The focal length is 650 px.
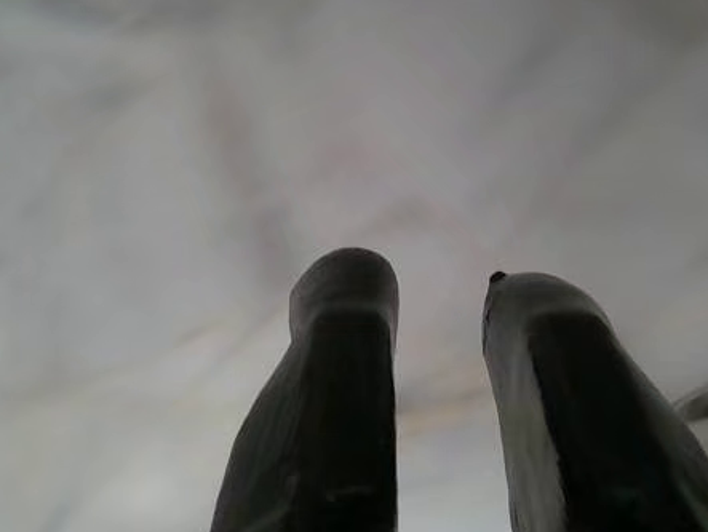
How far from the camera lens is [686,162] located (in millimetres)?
761

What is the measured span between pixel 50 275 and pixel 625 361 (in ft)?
2.78

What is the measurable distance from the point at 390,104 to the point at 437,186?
0.11 meters

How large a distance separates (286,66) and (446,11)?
8.05 inches

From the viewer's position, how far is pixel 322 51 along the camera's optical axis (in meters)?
0.77

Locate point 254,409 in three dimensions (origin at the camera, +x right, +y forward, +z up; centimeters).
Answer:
(-1.1, 7.6, -1.6)

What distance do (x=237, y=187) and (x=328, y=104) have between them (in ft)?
0.48

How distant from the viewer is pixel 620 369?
6.9 centimetres

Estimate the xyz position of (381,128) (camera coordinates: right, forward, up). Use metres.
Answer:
(0.033, 0.765, 0.164)

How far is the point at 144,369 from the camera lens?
2.615 feet

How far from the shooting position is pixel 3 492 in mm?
835

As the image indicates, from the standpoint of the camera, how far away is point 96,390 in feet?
2.65

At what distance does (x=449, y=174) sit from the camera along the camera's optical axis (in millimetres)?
762

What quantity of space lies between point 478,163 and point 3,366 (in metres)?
0.63

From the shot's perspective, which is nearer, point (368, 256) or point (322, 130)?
point (368, 256)

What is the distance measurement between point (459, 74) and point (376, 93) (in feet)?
0.34

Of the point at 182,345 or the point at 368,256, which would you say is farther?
the point at 182,345

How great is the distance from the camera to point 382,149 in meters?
0.77

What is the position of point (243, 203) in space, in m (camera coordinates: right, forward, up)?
(-0.130, 0.777, 0.075)

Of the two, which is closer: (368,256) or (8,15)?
(368,256)

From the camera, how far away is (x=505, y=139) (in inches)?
30.06
